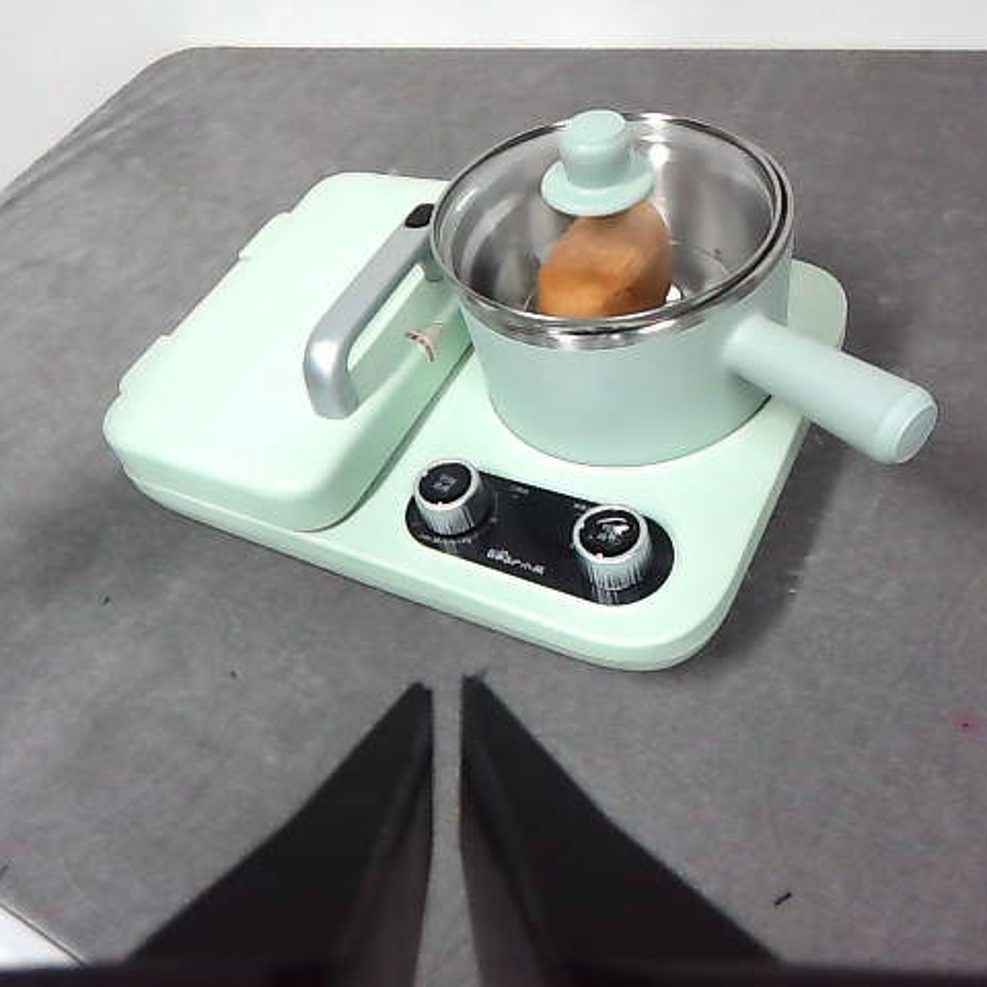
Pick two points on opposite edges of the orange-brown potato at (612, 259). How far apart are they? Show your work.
True size ≈ 5.5 cm
Edge pixels: (547, 259), (671, 259)
Apparent size = 671 - 547 = 124 px
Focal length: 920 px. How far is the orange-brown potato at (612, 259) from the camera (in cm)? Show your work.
Distance = focal length · true size / apparent size = 920 · 5.5 / 124 = 40.8 cm
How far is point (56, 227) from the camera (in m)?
0.869
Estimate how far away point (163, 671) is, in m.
0.512
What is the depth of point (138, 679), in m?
0.514
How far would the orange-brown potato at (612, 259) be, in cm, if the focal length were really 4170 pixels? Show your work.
Distance = focal length · true size / apparent size = 4170 · 5.5 / 124 = 185.0 cm
